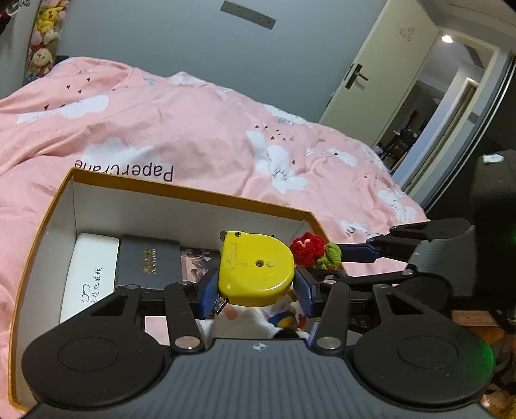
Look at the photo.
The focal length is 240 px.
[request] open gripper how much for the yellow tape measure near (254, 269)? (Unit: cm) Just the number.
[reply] 4.5
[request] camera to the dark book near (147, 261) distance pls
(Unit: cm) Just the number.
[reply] 24.0
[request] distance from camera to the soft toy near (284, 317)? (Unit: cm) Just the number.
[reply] 23.4
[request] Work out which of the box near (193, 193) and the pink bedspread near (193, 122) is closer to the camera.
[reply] box
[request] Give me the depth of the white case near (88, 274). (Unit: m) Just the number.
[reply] 0.194
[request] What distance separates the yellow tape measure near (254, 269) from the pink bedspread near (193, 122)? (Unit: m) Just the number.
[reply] 0.336
